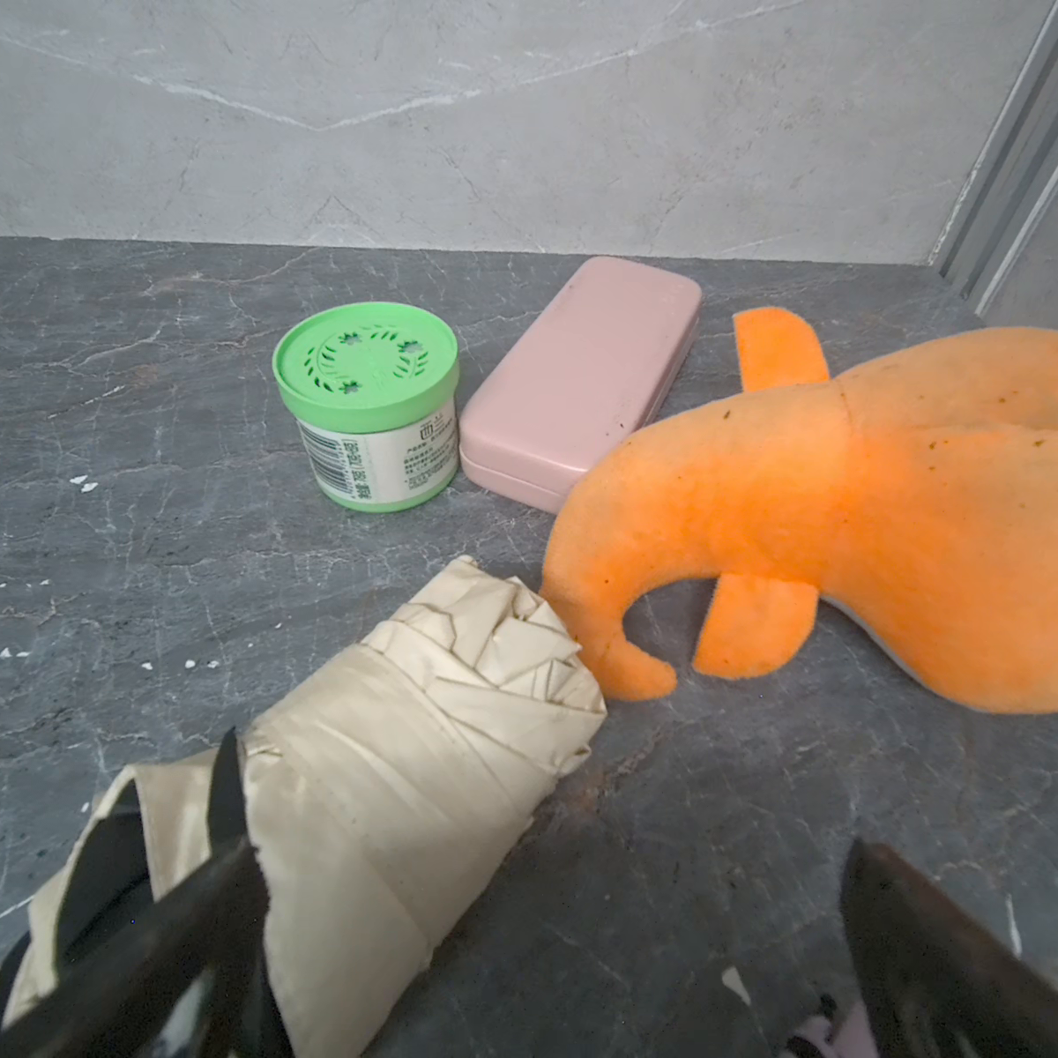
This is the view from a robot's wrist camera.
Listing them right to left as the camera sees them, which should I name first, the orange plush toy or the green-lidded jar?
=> the orange plush toy
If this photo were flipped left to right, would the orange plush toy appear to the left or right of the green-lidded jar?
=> left
